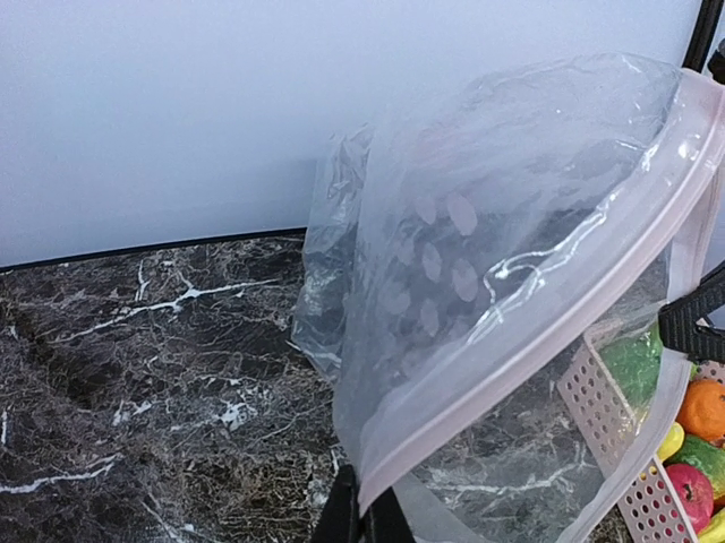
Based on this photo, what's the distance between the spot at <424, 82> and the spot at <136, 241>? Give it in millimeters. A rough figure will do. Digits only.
436

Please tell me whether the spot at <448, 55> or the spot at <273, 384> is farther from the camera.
spot at <448, 55>

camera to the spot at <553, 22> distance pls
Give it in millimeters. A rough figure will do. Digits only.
391

